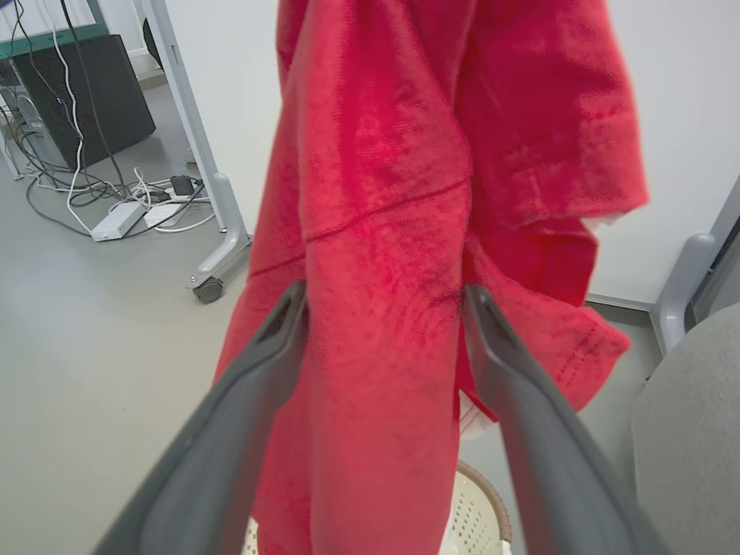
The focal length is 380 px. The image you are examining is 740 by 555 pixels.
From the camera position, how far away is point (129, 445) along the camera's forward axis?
637 mm

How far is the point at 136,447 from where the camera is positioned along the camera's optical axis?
0.634 meters

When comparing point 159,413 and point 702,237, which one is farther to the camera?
point 159,413

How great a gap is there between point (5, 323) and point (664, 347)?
1.415 m

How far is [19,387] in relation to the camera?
750mm

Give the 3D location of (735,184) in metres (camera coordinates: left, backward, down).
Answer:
(-0.542, -0.511, -0.138)

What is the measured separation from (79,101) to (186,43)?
1.266 meters

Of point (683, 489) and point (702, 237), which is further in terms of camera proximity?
point (702, 237)

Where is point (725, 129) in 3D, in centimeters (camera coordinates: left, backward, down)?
(-49.2, -47.6, -20.6)

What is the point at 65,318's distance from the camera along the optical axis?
90.2 centimetres

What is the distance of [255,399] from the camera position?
7.5 cm

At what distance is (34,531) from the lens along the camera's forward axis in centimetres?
53.8

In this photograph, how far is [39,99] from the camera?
1426 mm

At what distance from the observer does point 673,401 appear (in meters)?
0.371

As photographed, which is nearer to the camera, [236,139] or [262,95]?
[262,95]

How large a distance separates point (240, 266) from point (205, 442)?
97.7cm

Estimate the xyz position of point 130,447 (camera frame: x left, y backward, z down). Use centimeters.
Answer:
(39.9, -63.5, 28.4)

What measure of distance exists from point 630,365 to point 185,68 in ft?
3.384

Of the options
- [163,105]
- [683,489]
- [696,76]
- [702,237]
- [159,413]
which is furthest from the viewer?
[163,105]

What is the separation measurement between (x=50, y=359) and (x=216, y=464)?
3.254 ft

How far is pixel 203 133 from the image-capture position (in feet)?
2.726

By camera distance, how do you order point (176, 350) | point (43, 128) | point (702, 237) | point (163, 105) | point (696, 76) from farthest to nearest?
point (163, 105)
point (43, 128)
point (176, 350)
point (702, 237)
point (696, 76)

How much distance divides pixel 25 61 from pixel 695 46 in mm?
1963
